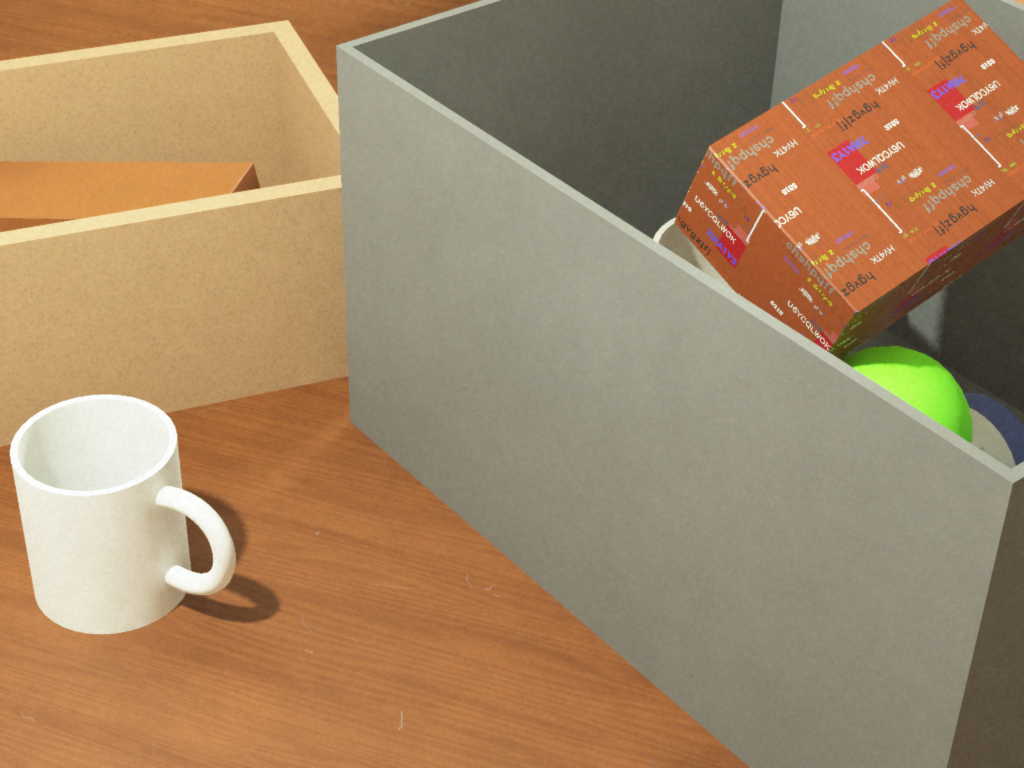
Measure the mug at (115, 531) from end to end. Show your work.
Actual span ≈ 11.1 cm
Edges: (56, 404), (157, 619)
Span in the image = √((157 - 56)² + (619 - 404)²) = 238 px
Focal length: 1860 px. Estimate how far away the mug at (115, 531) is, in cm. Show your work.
Distance = focal length × actual span / span in the image = 1860 × 11.1 / 238 = 86.7 cm
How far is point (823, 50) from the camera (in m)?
1.031
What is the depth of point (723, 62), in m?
1.036
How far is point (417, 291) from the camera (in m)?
0.886
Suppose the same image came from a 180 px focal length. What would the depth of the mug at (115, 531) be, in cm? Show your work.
Distance = focal length × actual span / span in the image = 180 × 11.1 / 238 = 8.4 cm
